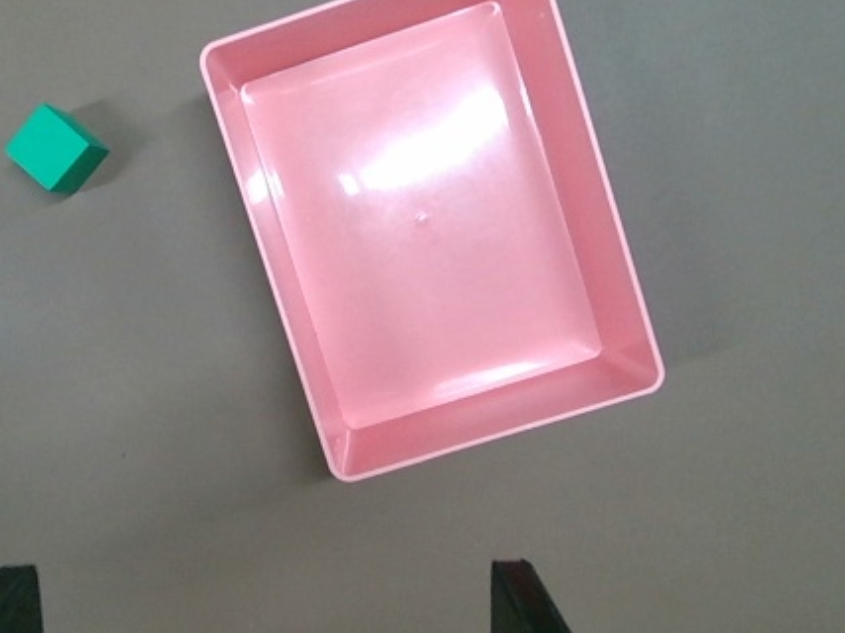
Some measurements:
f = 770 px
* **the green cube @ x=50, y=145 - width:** 62 millimeters
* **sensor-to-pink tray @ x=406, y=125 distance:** 613 millimeters
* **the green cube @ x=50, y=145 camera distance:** 586 millimeters
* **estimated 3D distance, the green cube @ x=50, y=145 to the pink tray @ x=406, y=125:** 278 millimeters
